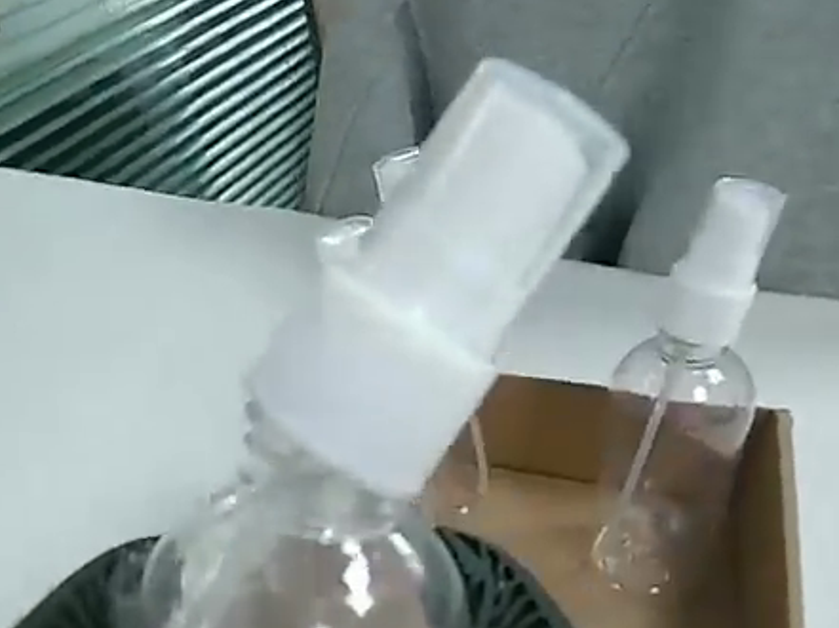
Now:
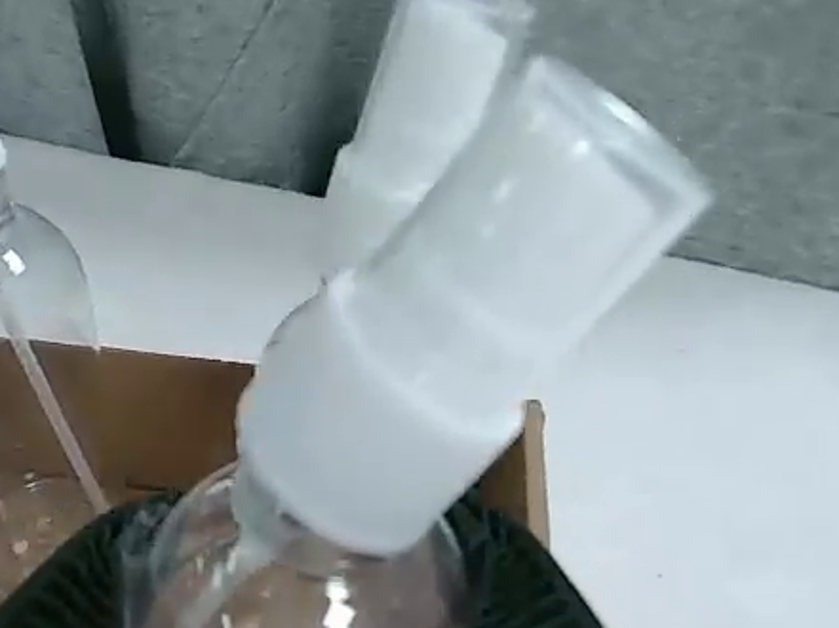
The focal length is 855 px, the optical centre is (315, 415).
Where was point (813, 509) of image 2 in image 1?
out of view
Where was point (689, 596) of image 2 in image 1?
out of view
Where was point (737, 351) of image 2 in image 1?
out of view
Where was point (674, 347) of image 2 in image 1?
out of view
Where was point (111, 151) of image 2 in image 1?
hidden
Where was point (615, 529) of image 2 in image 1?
out of view
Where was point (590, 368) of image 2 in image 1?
out of view
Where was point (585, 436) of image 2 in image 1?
out of view
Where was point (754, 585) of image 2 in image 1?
out of view
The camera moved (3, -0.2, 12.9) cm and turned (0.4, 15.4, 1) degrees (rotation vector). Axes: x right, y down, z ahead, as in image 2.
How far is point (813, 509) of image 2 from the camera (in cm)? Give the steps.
Same point in image 1: out of view, so can't triangulate
Estimated depth ≈ 31.6 cm
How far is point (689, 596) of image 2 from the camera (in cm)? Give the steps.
Same point in image 1: out of view, so can't triangulate
Estimated depth ≈ 28.1 cm
